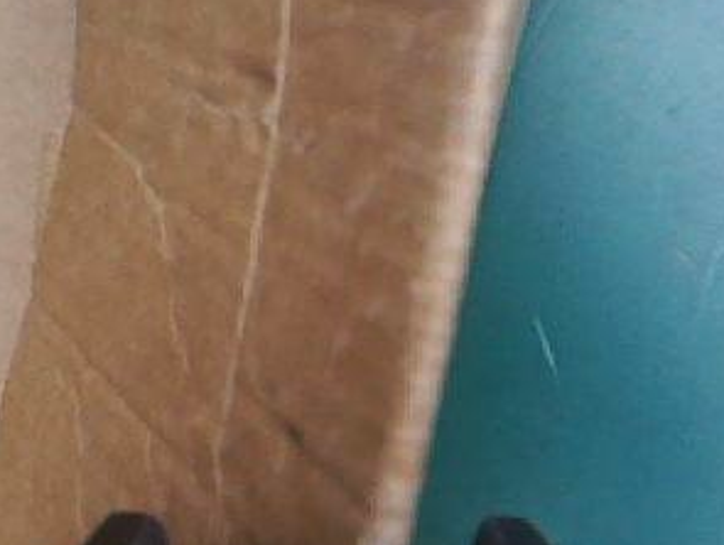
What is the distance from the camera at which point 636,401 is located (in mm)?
199

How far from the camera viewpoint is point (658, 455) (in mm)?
199

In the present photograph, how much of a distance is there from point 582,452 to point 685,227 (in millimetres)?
40

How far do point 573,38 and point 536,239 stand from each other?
3.3 centimetres

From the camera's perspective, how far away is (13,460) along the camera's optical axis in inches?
8.04

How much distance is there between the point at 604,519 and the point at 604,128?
0.064 m

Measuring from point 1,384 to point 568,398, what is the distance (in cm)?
10.1

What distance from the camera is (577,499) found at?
0.661 feet

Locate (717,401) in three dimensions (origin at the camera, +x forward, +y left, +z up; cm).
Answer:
(19.6, -5.6, -2.1)

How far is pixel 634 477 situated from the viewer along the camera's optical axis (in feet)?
0.655

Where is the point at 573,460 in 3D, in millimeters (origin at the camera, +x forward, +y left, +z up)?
(201, -35, -31)

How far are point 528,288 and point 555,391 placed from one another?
0.058 ft

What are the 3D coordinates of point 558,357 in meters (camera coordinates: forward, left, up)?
(0.200, -0.032, -0.014)

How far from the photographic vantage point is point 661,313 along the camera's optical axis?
197 mm

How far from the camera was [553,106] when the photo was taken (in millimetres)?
198

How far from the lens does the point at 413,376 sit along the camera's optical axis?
0.104 m

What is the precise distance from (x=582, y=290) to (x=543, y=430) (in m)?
0.024

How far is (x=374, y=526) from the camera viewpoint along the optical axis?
0.104 metres
